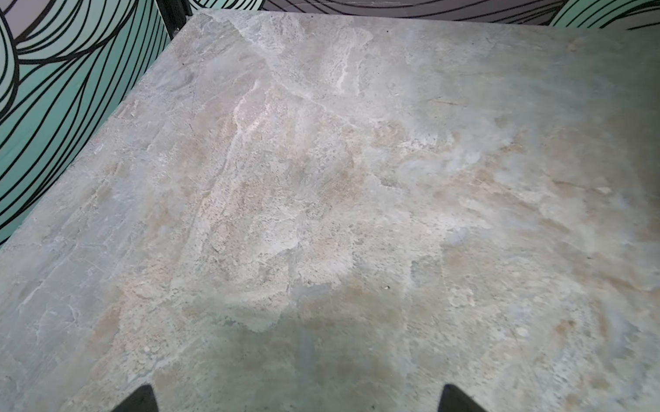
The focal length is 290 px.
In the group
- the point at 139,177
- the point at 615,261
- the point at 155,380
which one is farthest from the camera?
the point at 139,177

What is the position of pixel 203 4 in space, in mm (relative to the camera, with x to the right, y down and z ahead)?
(-171, -252, 396)

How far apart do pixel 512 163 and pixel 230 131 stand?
0.217 m

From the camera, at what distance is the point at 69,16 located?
261mm

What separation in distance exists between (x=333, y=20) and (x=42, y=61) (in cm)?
29.0

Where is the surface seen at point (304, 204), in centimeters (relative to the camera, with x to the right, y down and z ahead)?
(-1.9, 0.0, 20.4)

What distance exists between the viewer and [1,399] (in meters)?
0.125

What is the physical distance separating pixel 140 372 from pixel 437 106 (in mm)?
278

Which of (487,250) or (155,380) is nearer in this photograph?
(155,380)

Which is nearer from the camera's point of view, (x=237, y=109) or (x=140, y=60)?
(x=237, y=109)

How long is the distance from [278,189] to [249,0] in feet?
0.985

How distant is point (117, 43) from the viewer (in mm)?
316

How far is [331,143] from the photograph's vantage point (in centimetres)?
24.0

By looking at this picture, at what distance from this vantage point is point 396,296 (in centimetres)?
16.8

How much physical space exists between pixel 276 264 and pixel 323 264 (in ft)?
0.095

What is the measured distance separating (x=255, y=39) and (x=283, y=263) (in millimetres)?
262

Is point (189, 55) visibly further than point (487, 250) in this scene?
Yes

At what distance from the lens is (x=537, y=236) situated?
19.6 cm

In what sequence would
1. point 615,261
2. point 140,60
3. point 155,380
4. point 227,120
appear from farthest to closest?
point 140,60
point 227,120
point 615,261
point 155,380

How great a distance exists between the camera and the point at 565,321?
166 mm

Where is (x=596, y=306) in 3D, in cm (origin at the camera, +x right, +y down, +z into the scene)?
(14.1, 5.1, 17.1)

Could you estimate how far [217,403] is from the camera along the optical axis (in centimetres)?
13.2

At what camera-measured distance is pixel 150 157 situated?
226 mm
